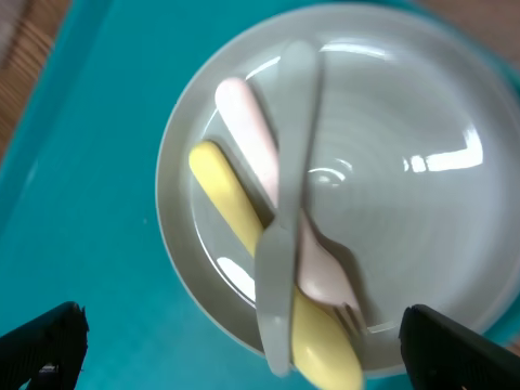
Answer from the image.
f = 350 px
Q1. Is the grey utensil seen at x=295, y=129 positioned right of where the gripper is?
(A) Yes
(B) No
A1. A

Q2. Would advancing the gripper 30 centimetres along its pointing direction leave the fingertips short of the point level with the yellow spoon seen at x=225, y=206?
(A) No
(B) Yes
A2. A

Q3. If you start at the yellow spoon seen at x=225, y=206 and move toward the grey utensil seen at x=295, y=129 in the picture, do you go down or up?
(A) down
(B) up
A3. B

Q4. If the yellow spoon seen at x=225, y=206 had to go to where the pale fork seen at x=251, y=129 is, what would the move be in the camera's left/right, up/down and forward/back directions?
(A) 1.5 centimetres right, then 4.3 centimetres down, then 0.5 centimetres back
(B) 1.5 centimetres right, then 4.3 centimetres up, then 0.5 centimetres back
A4. B

